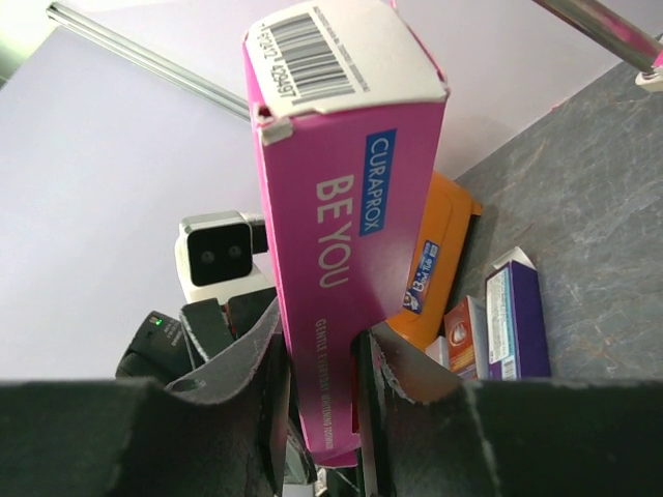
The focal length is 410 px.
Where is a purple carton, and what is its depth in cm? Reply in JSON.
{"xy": [514, 310], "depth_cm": 45.6}
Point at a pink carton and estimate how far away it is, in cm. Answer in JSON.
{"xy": [348, 93], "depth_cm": 6.2}
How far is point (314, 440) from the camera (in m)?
0.144
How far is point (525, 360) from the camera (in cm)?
41.7
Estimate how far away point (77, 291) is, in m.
0.751
